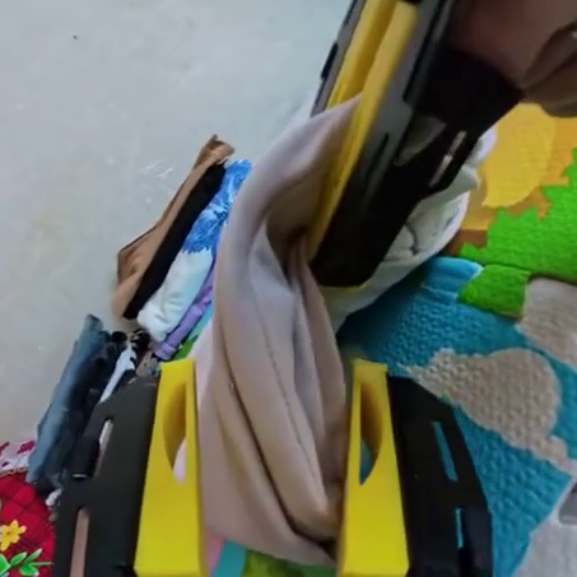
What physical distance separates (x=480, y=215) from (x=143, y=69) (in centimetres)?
98.5

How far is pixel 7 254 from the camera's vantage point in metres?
0.758

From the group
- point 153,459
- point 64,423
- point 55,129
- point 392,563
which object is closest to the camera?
point 392,563

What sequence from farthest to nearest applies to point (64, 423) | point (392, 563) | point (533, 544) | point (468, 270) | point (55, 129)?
point (55, 129) > point (64, 423) > point (468, 270) > point (533, 544) > point (392, 563)

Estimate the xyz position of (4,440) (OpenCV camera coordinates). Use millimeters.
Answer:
(-834, 406, 773)

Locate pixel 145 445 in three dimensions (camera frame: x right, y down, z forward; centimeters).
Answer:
(-3.6, 3.8, 7.8)

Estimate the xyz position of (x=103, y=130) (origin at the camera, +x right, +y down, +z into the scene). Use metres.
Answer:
(-0.471, -0.429, 0.828)

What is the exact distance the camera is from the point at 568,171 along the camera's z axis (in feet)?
0.580

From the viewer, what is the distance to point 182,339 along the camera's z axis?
2.085 ft

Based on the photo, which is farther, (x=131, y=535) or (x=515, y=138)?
(x=515, y=138)

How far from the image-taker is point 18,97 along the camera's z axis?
0.713 meters

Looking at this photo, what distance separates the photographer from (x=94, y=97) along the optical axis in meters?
0.803

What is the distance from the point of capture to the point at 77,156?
0.808 m

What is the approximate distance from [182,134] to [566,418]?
1.011 meters

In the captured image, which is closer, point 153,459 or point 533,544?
point 153,459

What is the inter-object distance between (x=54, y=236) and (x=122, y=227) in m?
0.184

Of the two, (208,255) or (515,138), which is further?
(208,255)

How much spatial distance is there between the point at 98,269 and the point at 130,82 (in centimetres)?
51.4

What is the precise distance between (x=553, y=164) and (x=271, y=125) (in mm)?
939

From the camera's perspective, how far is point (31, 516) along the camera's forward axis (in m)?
0.501

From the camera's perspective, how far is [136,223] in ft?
2.937

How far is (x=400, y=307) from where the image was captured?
0.205m

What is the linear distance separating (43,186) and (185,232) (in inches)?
19.46
